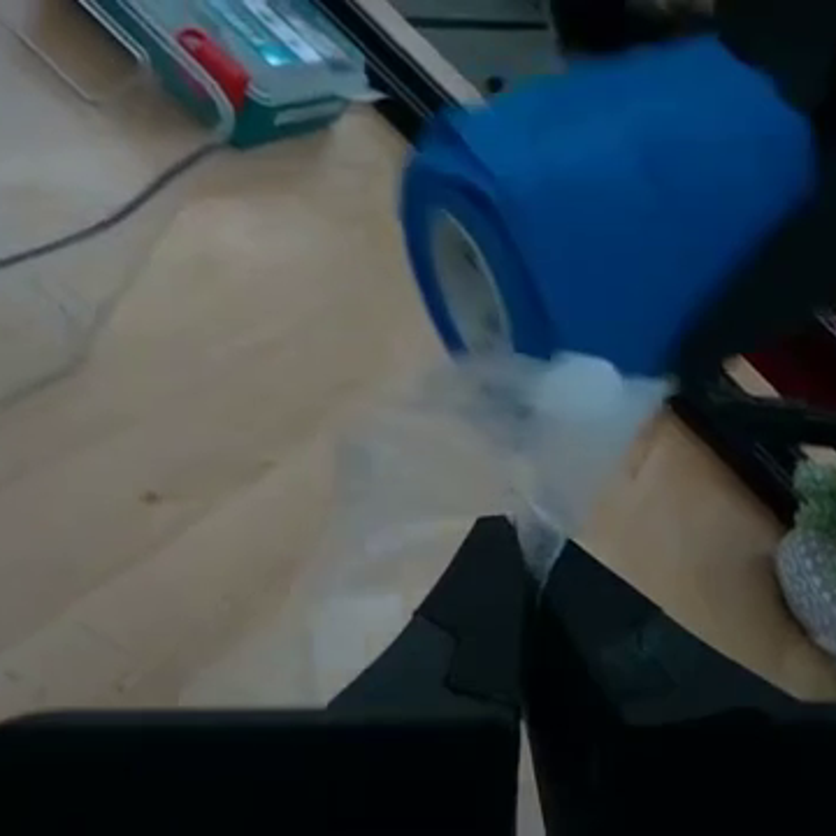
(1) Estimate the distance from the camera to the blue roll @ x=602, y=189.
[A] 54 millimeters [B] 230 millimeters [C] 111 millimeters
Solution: C
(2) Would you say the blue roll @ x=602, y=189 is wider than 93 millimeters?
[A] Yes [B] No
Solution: B
